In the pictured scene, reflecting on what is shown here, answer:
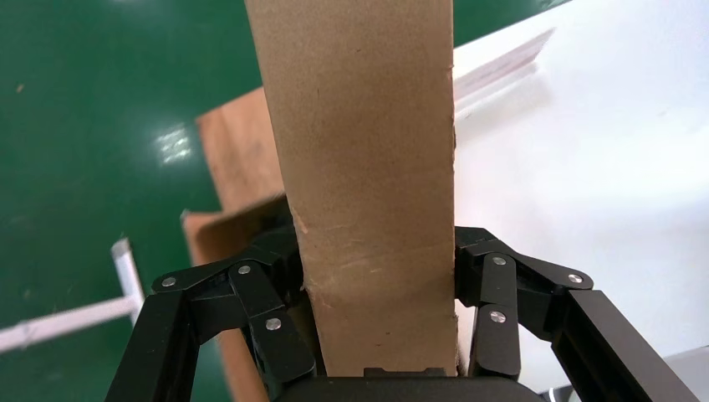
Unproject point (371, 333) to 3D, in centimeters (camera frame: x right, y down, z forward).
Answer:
(0.6, 4.9, 13.8)

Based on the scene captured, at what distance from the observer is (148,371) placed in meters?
0.080

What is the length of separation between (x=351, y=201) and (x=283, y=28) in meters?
0.055

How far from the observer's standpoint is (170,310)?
10.0cm

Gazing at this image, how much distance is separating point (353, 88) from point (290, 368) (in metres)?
0.076

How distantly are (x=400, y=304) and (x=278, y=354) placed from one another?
2.43 inches

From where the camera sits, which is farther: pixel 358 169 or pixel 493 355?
pixel 358 169

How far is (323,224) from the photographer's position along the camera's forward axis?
12.2 centimetres

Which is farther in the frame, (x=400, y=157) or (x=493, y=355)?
(x=400, y=157)

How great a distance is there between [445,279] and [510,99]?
491 millimetres

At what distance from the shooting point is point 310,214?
0.121 meters

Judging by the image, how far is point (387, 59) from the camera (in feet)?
0.342

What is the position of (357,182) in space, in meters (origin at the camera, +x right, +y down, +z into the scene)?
(0.001, -0.007, 0.117)

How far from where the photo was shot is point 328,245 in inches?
4.91

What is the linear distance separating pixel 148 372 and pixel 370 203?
2.95 inches

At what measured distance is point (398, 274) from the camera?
130mm

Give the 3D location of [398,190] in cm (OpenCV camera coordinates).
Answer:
(1.4, -0.5, 11.8)

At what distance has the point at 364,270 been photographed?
129 mm

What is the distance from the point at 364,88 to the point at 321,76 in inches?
0.50

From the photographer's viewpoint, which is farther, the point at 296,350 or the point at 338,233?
the point at 338,233

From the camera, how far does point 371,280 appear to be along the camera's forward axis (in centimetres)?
13.0
